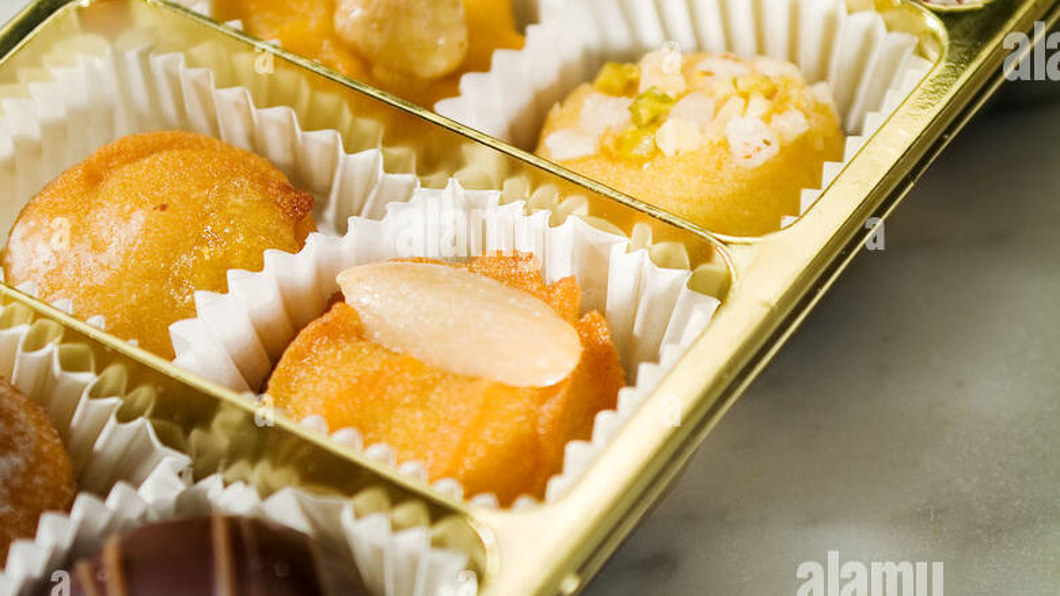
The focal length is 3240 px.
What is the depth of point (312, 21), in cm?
34.8
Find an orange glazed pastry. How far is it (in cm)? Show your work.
Pixel: (456, 367)
Edges: (287, 352), (619, 386)
Apparent size = sqrt((619 - 287)**2 + (386 - 352)**2) = 334 px
Actual size ~ 3.2 cm
Depth = focal length * actual size / apparent size = 3240 * 3.2 / 334 = 31.0 cm
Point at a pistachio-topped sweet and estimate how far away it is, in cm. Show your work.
Pixel: (701, 135)
Edges: (546, 120), (840, 147)
Apparent size = sqrt((840 - 546)**2 + (147 - 120)**2) = 295 px
Actual size ~ 3.1 cm
Depth = focal length * actual size / apparent size = 3240 * 3.1 / 295 = 34.0 cm
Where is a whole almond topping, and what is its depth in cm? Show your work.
Pixel: (463, 322)
Edges: (338, 280), (577, 360)
Apparent size = sqrt((577 - 338)**2 + (360 - 280)**2) = 252 px
Actual size ~ 2.4 cm
Depth = focal length * actual size / apparent size = 3240 * 2.4 / 252 = 30.9 cm
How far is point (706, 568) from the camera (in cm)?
32.8
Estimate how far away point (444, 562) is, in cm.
29.1
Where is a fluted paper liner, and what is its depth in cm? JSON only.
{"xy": [338, 522], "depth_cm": 29.8}
